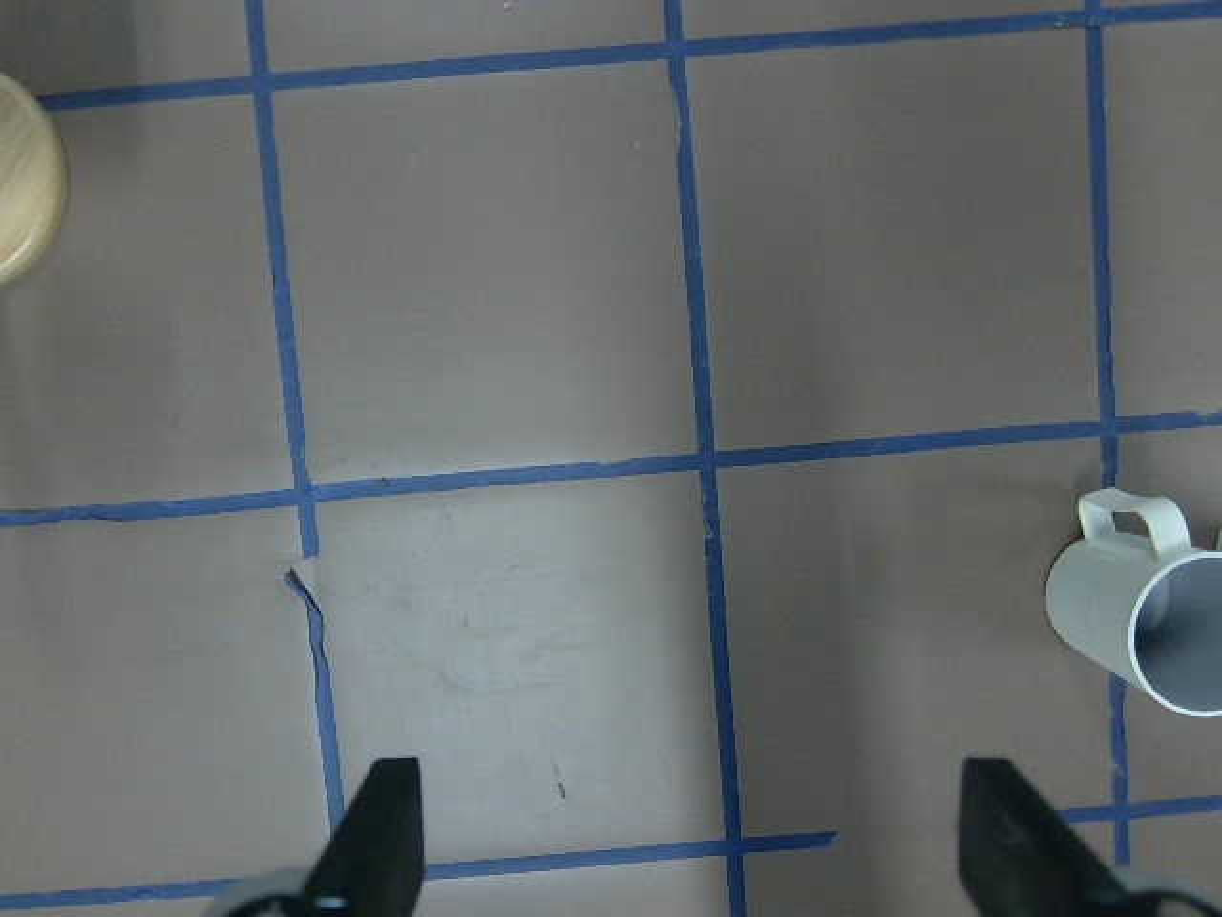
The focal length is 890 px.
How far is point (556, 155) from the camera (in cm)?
51.7
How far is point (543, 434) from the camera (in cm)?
52.8
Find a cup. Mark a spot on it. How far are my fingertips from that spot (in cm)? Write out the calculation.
Where the fingertips would meet: at (684, 779), depth ≈ 16.0 cm
Cup: at (1135, 600), depth ≈ 44.6 cm
Ahead = object depth − fingertip depth = 44.6 − 16.0 = 28.6 cm
Right of the fingertips ≈ 25.0 cm
Down from the fingertips ≈ 1.3 cm
Distance = √(ahead² + right² + down²) = √(28.6² + 25.0² + 1.3²) = 38.0 cm
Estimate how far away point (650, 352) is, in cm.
52.5
